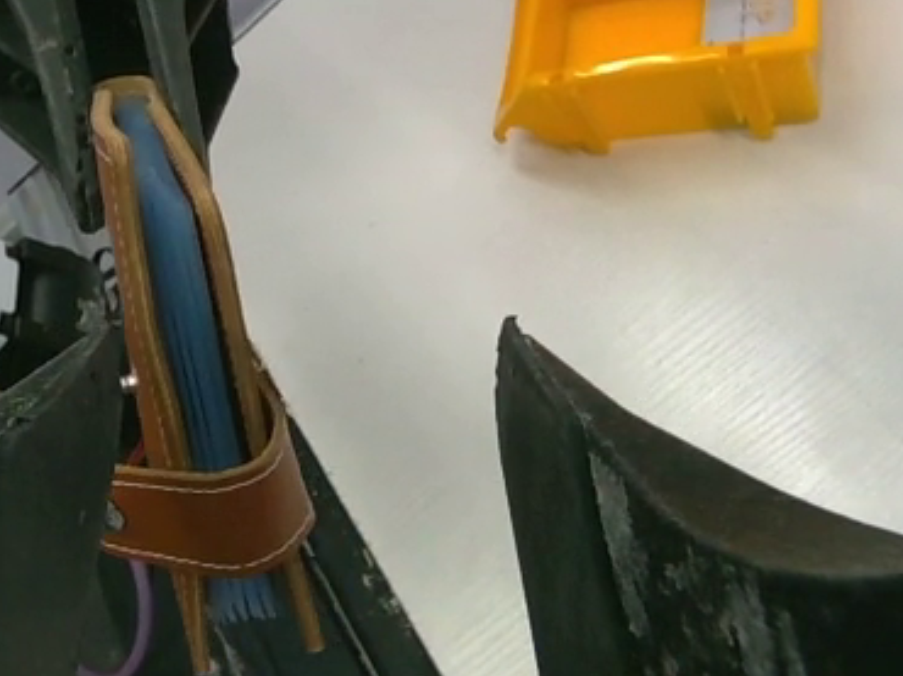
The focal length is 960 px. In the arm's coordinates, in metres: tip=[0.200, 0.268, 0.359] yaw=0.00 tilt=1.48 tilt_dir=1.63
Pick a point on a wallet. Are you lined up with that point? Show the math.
Wallet: pixel (228, 516)
Where the gripper would land if it went straight down: (733, 670)
Gap right in the picture ≈ -0.026 m
Gap up in the picture ≈ -0.017 m, ignoring height (the point only appears above the landing spot because of the viewpoint)
Picture right, in the arm's axes = (cos(yaw), sin(yaw)) = (cos(0.00), sin(0.00)) = (1.000, 0.000)
Picture up, in the arm's axes = (-sin(yaw), cos(yaw)) = (0.000, 1.000)
Move = gap right × picture right + gap up × picture up = -0.026 × (1.000, 0.000) + (-0.017) × (0.000, 1.000) = (-0.026, -0.017) m
New position = tip + move = (0.200, 0.268) + (-0.026, -0.017) = (0.174, 0.251) m
Length of the move = √((-0.026)² + (-0.017)²) = 0.031 m
Lined up (within 0.02 m)? 0.031 ≥ 0.02, so no
